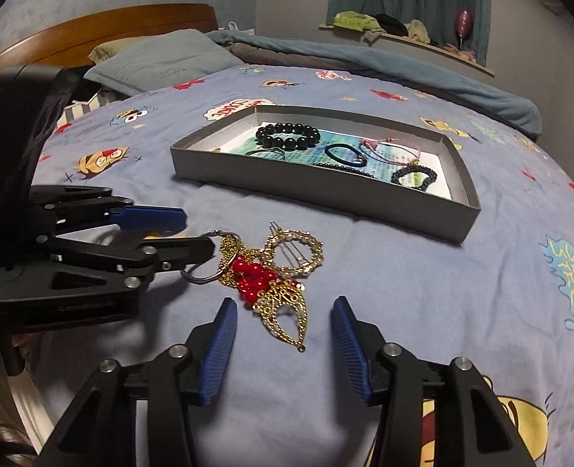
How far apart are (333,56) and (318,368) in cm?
123.2

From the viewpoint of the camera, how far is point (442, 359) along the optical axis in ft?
0.324

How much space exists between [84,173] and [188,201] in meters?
0.220

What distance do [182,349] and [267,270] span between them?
7.6 cm

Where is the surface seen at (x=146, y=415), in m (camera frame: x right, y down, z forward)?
(-0.070, 0.089, 0.081)

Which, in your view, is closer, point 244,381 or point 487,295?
point 244,381

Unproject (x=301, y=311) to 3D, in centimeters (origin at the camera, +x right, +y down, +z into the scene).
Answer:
(0.8, 4.0, 12.2)

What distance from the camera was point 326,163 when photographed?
0.807 feet

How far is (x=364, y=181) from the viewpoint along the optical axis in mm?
169

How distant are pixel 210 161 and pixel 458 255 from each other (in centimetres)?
22.5

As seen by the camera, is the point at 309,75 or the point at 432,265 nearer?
the point at 432,265

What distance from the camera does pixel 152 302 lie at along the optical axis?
134 mm

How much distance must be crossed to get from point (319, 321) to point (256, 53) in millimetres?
1343

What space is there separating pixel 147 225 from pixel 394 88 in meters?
0.973

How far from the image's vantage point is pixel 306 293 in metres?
0.135

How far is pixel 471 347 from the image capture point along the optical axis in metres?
0.099

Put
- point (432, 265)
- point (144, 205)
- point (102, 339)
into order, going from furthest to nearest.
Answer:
point (144, 205) > point (432, 265) > point (102, 339)

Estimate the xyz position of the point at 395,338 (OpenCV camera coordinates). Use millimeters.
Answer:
(57, 54, 111)

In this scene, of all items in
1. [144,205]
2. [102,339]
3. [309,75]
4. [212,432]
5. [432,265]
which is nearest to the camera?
[212,432]

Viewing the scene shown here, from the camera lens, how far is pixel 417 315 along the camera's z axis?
11.9 centimetres

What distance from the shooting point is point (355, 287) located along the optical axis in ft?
0.449

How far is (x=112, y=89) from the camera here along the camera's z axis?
2.142 ft

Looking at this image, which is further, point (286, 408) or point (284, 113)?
point (284, 113)
